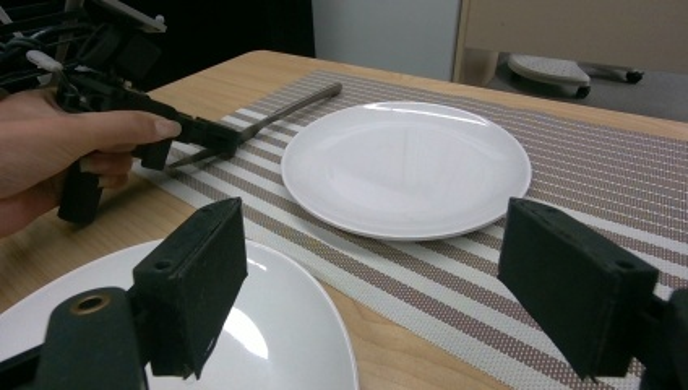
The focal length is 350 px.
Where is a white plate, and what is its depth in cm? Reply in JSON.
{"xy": [404, 169], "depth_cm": 30.5}
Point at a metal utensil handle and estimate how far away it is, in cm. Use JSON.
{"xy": [330, 91], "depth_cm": 43.5}
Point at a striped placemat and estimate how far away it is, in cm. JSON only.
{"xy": [610, 173], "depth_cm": 28.7}
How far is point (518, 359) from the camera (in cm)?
17.6
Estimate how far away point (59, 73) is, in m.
0.240
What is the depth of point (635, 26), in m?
1.079
